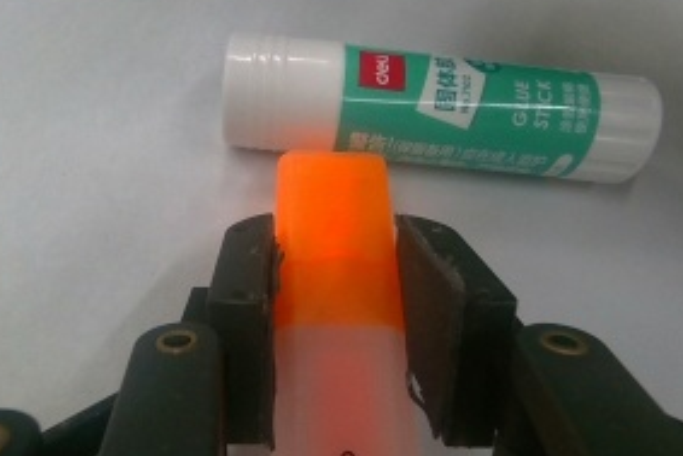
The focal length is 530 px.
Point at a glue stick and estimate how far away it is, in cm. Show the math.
Pixel: (430, 109)
Opposite edges: (225, 88), (658, 130)
Span in pixels = sqrt((658 - 225)^2 + (130 - 88)^2) = 435 px
Physical span: about 9.7 cm
Depth = focal length * physical span / span in pixels = 530 * 9.7 / 435 = 11.8 cm
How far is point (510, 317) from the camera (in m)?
0.072
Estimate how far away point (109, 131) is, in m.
0.133
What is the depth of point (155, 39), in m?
0.151
